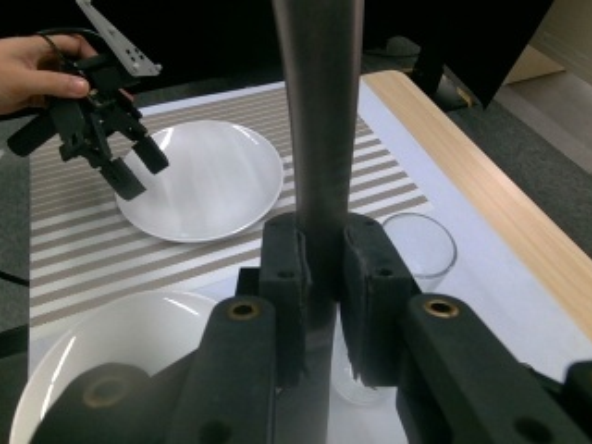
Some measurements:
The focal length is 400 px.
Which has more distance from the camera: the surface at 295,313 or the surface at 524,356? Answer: the surface at 524,356
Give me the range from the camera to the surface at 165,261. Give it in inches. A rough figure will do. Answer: 17 in
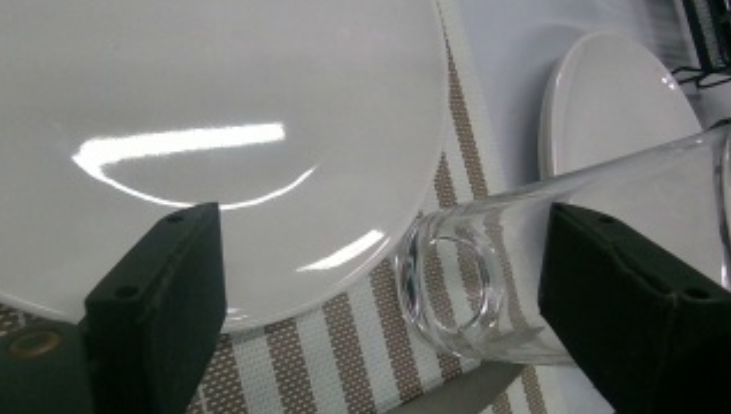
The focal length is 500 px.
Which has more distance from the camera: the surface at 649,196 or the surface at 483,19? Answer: the surface at 483,19
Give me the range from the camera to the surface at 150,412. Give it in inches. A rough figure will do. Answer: 3 in
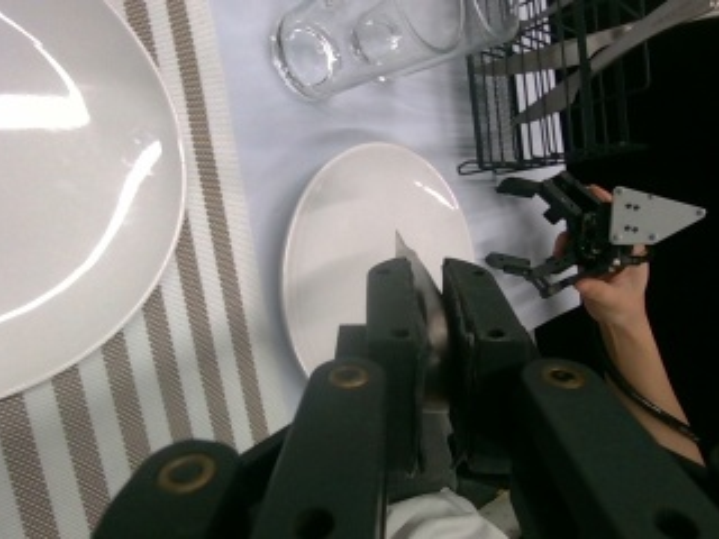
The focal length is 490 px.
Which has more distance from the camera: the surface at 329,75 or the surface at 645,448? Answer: the surface at 329,75
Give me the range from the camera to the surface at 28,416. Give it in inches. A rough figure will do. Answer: 9 in
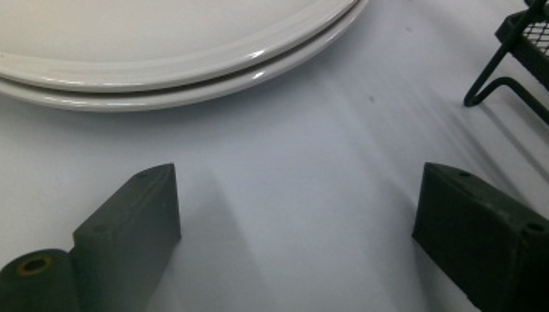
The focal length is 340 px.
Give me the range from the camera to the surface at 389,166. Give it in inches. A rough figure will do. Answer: 5 in
